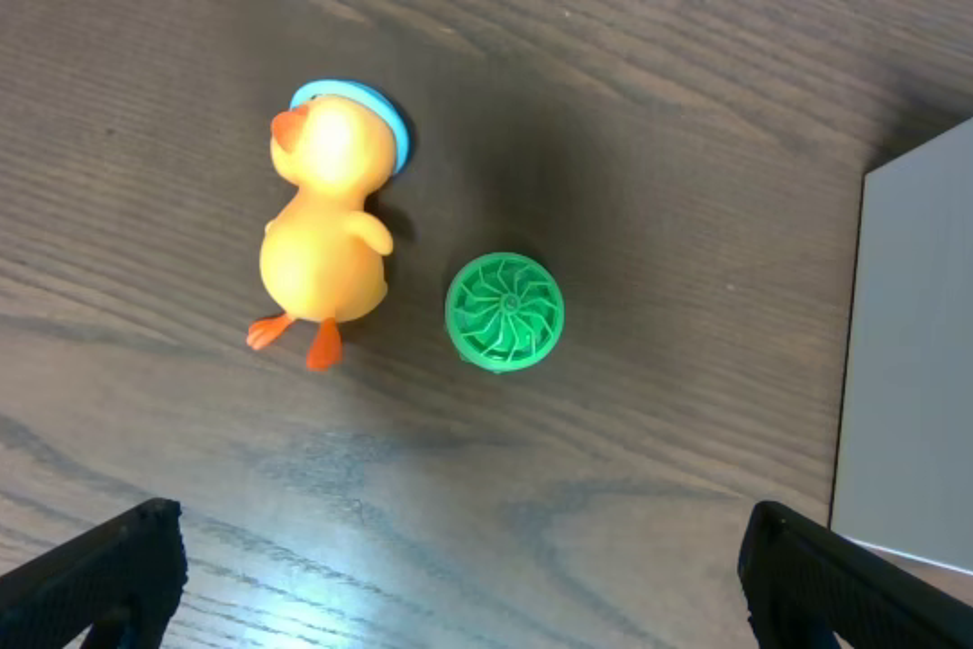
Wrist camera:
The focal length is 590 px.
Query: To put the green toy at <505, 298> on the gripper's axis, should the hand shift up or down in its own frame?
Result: Down.
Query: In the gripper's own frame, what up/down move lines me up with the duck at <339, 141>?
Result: Up by 3.5 centimeters.
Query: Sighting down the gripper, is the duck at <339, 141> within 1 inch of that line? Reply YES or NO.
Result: NO.
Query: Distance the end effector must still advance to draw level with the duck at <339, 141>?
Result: 17.4 centimeters.
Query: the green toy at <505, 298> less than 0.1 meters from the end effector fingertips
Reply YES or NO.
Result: NO.
